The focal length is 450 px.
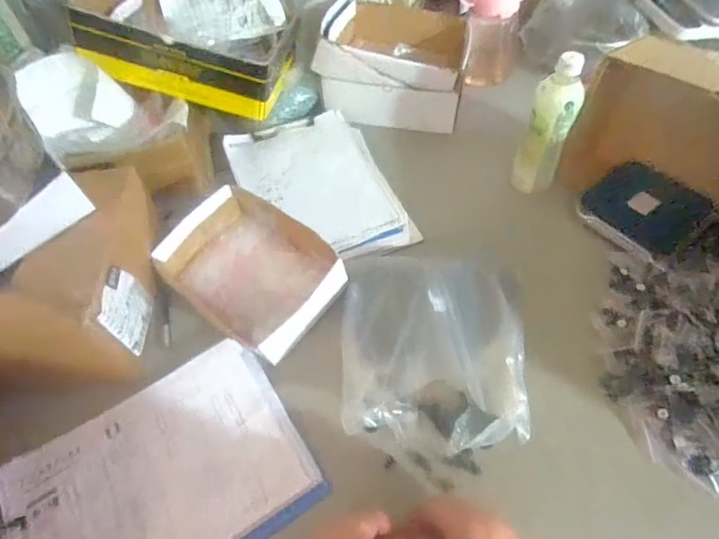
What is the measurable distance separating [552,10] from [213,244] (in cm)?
83.1

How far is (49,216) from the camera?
1.731 feet

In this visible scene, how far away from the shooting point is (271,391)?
553 millimetres

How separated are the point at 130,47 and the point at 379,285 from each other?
521 mm

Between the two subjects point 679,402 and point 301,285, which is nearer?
point 679,402

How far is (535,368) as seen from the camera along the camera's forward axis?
1.812ft

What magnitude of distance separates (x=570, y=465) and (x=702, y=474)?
0.422 feet

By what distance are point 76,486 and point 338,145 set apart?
0.60 m

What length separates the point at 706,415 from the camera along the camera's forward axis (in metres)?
0.49

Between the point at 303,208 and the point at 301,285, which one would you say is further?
the point at 303,208

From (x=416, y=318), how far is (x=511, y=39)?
24.71 inches

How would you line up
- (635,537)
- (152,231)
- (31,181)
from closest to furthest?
(635,537) → (31,181) → (152,231)

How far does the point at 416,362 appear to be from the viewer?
0.50 metres

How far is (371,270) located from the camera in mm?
622

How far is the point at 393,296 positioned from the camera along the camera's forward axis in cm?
56.6

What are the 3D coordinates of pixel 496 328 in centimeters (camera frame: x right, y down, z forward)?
(15.9, 6.9, 52.9)

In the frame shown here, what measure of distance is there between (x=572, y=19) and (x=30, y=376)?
1108 mm

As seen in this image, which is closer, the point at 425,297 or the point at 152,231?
the point at 425,297

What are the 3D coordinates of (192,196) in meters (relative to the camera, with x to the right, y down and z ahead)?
(-0.267, -0.118, 0.729)

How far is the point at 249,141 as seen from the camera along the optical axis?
792 mm

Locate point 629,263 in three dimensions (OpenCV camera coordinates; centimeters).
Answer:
(37.8, -0.9, 63.5)

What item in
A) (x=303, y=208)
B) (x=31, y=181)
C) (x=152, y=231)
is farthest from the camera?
(x=303, y=208)

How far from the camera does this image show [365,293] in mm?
589
